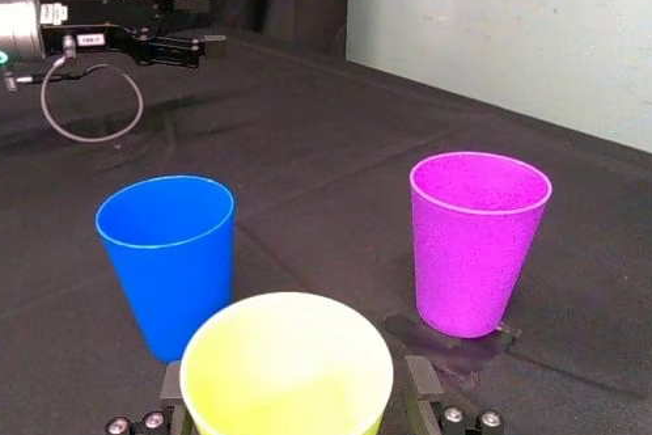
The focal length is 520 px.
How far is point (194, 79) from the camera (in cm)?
67.1
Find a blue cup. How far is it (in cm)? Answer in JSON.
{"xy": [165, 228], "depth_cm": 27.4}
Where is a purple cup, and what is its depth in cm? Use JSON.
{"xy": [460, 245], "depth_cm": 23.1}
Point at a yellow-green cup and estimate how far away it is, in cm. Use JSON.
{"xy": [288, 372], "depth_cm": 18.6}
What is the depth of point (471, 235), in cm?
22.5
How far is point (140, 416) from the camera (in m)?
0.239
